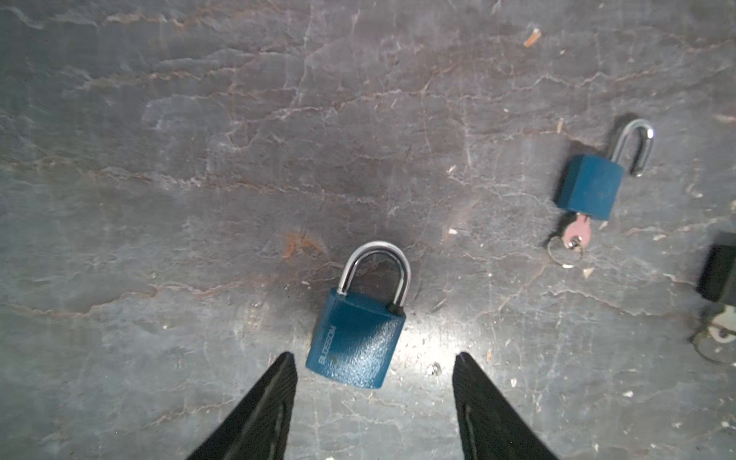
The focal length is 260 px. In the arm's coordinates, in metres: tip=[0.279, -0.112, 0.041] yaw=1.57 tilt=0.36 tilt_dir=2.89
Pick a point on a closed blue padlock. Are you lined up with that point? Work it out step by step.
Closed blue padlock: at (354, 342)
Where the gripper would land: (366, 338)
Gap right in the image ≈ -0.006 m
Gap up in the image ≈ -0.002 m
Image right, in the arm's axes = (cos(yaw), sin(yaw)) = (cos(1.57), sin(1.57)) = (0.001, 1.000)
Image up, in the arm's axes = (-sin(yaw), cos(yaw)) = (-1.000, 0.001)
Move = gap right × image right + gap up × image up = -0.006 × (0.001, 1.000) + (-0.002) × (-1.000, 0.001) = (0.002, -0.006) m
Target = tip + move = (0.279, -0.112) + (0.002, -0.006) = (0.281, -0.118) m
Distance to move = √(0.002² + (-0.006)²) = 0.006 m
Lined up (within 0.02 m)? 0.006 < 0.02, so yes
